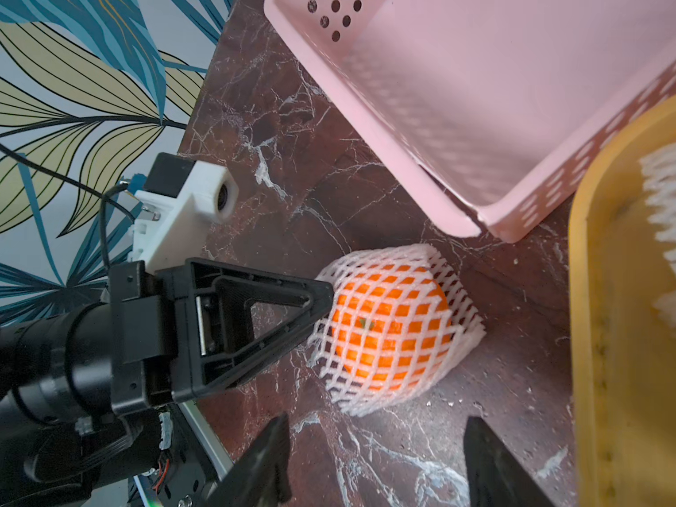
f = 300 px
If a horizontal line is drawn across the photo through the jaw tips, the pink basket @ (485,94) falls above it.
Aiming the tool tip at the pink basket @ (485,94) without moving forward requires 7.8 centimetres to the right and 9.2 centimetres up.
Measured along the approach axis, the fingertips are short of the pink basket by 17.6 centimetres.
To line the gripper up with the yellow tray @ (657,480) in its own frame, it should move 13.0 centimetres to the right and 5.7 centimetres down.
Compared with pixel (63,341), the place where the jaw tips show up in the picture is lower.
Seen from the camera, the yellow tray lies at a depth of 13.7 centimetres.
